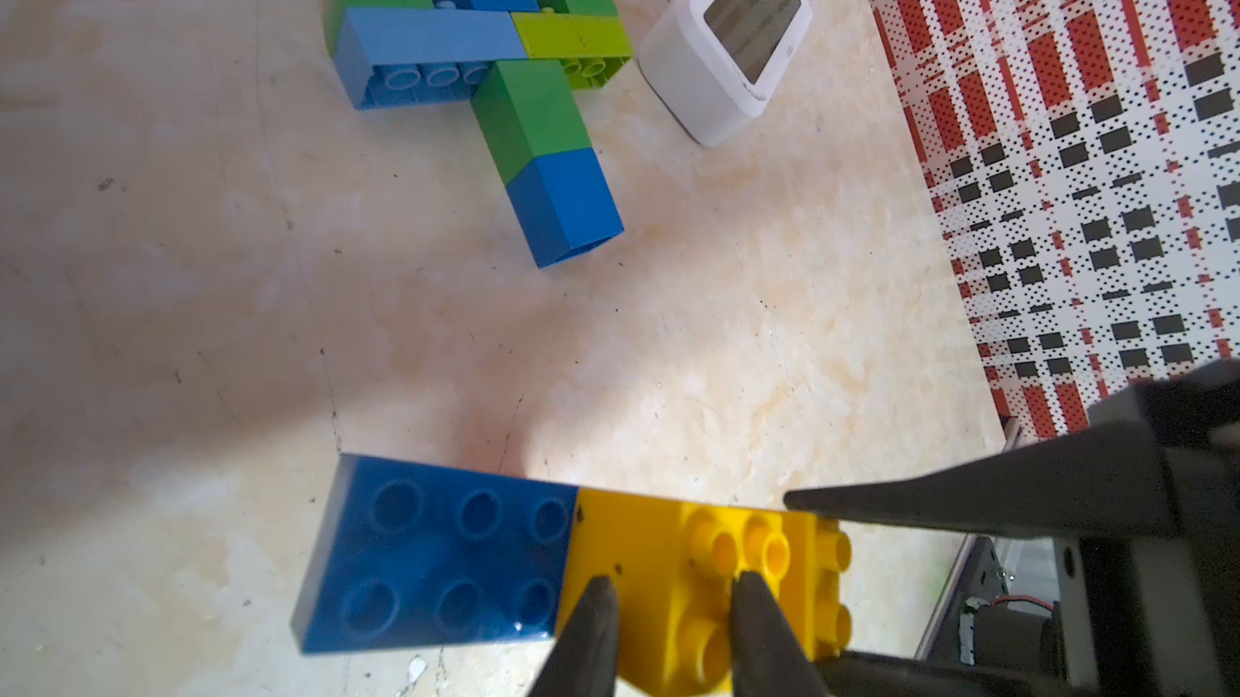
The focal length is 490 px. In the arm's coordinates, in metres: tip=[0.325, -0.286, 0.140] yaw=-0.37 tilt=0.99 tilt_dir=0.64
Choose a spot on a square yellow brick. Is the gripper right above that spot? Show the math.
Square yellow brick: pixel (628, 541)
Where the gripper would land: (670, 601)
Offset right in the image: about -0.005 m
Offset up in the image: about 0.010 m
Image right, in the arm's axes = (cos(yaw), sin(yaw)) = (cos(-0.37), sin(-0.37)) = (0.932, -0.362)
Image up, in the arm's axes = (-sin(yaw), cos(yaw)) = (0.362, 0.932)
Move = offset right * image right + offset up * image up = -0.005 * (0.932, -0.362) + 0.010 * (0.362, 0.932) = (-0.001, 0.011) m
Target = tip + move = (0.325, -0.286) + (-0.001, 0.011) = (0.324, -0.275) m
Distance to move = sqrt((-0.001)^2 + 0.011^2) = 0.011 m
Lined up (within 0.02 m)? 0.011 < 0.02, so yes
